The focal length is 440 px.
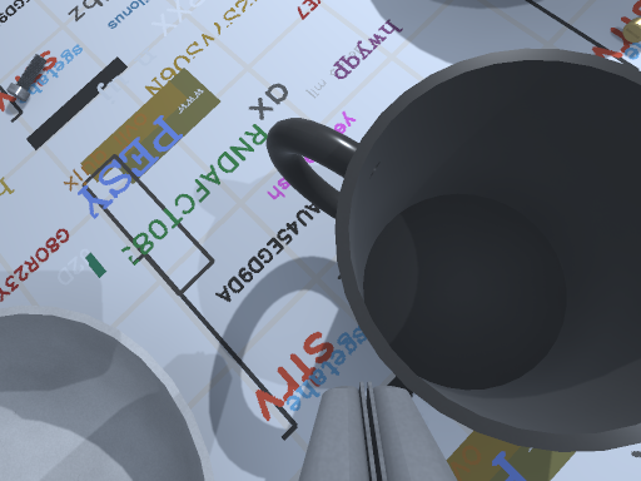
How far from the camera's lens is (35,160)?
0.218 m

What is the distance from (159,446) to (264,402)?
44mm

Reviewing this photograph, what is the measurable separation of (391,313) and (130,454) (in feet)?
0.388

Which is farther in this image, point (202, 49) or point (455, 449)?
point (202, 49)

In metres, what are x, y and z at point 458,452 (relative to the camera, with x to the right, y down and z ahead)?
(0.052, 0.079, 0.163)

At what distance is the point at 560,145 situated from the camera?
12.6 centimetres

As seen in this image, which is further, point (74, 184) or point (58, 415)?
point (74, 184)

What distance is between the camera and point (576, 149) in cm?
12.3

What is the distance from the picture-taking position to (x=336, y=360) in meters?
0.176

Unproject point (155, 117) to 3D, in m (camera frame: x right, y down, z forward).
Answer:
(-0.081, -0.061, 0.215)

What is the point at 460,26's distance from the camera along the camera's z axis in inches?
8.08

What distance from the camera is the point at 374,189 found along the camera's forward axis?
0.126m

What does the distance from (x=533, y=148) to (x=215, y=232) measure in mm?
131

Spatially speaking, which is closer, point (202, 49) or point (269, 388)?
point (269, 388)

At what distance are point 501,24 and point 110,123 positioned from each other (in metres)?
0.194

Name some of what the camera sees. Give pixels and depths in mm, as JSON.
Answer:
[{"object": "bolt", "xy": [26, 79], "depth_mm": 223}, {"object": "mug", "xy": [496, 242], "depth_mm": 175}]

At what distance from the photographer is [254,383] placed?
0.585 feet

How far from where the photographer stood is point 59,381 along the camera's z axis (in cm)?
18.0
